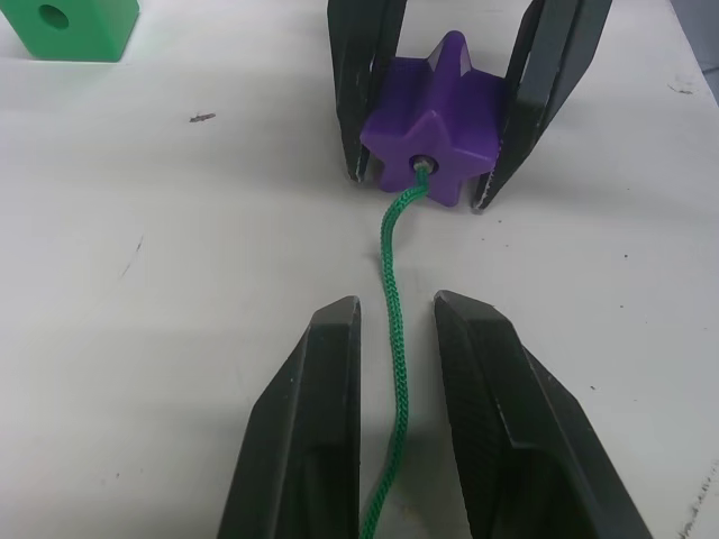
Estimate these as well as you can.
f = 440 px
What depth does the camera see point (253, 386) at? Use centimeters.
The camera is 9.3 cm from point (253, 386).
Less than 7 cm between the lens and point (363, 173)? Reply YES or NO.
NO
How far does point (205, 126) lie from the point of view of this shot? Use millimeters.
Point (205, 126) sits about 131 mm away.
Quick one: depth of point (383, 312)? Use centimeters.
About 10.2 cm.
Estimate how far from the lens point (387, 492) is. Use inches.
It's roughly 3.3 in from the lens.
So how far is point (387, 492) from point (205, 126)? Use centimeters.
11.0 cm or so.
